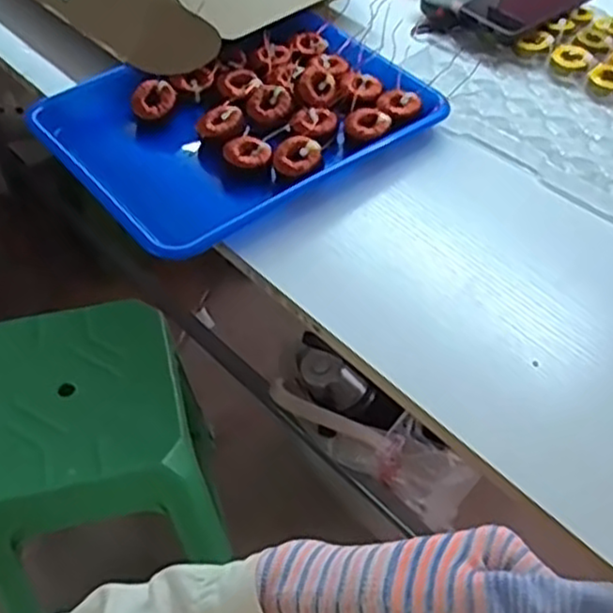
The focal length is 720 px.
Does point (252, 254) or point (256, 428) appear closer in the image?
point (252, 254)

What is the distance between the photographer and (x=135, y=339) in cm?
86.9

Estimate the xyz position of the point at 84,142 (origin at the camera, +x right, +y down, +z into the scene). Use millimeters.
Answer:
(-205, -152, 663)

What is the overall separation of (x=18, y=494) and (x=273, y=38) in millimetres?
545

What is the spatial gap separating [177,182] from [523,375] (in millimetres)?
337

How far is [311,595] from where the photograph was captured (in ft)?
0.913

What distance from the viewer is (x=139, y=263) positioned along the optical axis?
141.9cm

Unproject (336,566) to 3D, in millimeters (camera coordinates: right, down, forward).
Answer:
(12, 103, 285)

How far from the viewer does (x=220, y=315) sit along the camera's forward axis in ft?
4.838

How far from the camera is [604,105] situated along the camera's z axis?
0.718m

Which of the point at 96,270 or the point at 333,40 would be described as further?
the point at 96,270

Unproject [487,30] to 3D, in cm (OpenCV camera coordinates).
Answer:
(19.5, -29.7, 77.2)

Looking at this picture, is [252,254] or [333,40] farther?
[333,40]

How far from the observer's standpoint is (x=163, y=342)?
0.867 m

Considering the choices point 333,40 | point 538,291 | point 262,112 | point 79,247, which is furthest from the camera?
point 79,247

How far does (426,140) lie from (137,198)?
273 mm

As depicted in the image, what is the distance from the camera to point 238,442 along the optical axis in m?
1.372

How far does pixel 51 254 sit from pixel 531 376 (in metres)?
1.087

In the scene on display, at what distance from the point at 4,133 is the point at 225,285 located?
54.3cm

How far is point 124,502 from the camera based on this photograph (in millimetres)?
824

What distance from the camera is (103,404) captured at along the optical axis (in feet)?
2.690

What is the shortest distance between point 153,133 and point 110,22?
126mm

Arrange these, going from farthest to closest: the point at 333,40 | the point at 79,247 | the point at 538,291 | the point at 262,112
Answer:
the point at 79,247 → the point at 333,40 → the point at 262,112 → the point at 538,291
